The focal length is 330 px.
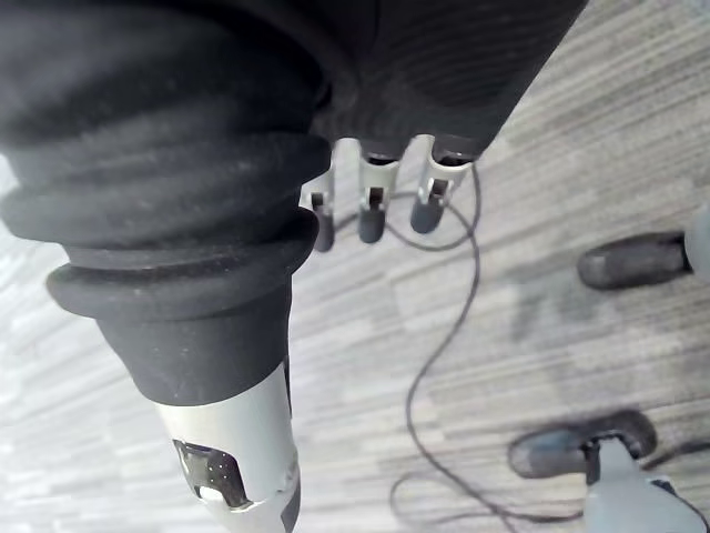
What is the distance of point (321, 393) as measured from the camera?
27.73 inches

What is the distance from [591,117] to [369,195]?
504 millimetres

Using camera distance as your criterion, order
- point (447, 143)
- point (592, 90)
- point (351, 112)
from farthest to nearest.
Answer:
point (592, 90), point (447, 143), point (351, 112)

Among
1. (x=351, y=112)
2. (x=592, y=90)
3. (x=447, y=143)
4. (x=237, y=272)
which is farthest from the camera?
(x=592, y=90)

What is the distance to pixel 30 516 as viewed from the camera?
136.9 centimetres

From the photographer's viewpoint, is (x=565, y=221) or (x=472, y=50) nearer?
(x=472, y=50)

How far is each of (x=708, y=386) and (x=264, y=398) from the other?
63.8cm

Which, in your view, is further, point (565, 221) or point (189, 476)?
point (565, 221)

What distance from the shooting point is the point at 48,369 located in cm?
122.5

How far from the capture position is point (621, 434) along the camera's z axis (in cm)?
48.0

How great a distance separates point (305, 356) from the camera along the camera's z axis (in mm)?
717

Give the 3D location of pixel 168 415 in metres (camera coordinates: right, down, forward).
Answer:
(-0.037, 0.029, 0.070)

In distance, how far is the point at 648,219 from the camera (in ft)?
1.532

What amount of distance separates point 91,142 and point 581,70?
0.651m

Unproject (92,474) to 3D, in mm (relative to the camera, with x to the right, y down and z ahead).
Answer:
(-849, 655, 1120)

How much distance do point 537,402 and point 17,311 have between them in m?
1.796

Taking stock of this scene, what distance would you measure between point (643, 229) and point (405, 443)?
51.2 cm

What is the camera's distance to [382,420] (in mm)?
647

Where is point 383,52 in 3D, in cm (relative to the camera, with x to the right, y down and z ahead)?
(0.7, -4.3, 6.4)

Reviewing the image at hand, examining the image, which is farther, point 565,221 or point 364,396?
point 364,396

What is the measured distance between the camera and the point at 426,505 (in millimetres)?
617

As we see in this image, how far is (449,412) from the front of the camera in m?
0.590

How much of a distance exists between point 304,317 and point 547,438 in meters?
0.475
